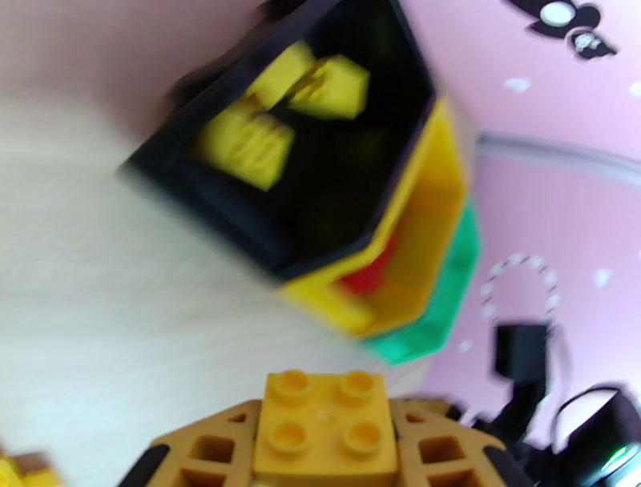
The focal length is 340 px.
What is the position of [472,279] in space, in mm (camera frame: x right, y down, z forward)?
(310, 59, 647)

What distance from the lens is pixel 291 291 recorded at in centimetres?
21.2

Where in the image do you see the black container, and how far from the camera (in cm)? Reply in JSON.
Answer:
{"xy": [360, 199], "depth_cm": 19.7}

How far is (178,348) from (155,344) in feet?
0.060

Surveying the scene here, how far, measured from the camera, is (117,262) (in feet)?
0.509

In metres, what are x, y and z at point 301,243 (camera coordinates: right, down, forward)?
(-0.013, -0.004, 0.203)

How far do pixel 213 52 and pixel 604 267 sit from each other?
690 millimetres

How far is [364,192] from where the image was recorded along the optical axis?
0.198 meters

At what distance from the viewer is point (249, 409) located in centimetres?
8.2

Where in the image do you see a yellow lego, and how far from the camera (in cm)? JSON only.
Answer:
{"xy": [324, 428], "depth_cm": 6.4}

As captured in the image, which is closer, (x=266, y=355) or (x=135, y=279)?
(x=135, y=279)

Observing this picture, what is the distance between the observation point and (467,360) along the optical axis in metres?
0.645

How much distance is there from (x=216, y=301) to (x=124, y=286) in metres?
0.067

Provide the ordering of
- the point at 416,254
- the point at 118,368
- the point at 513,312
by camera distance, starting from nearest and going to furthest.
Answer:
the point at 118,368
the point at 416,254
the point at 513,312

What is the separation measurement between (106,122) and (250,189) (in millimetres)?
102

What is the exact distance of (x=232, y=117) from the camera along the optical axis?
0.547ft

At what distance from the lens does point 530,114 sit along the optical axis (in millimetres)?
429

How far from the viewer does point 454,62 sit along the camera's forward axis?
0.354 meters

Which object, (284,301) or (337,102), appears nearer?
(337,102)
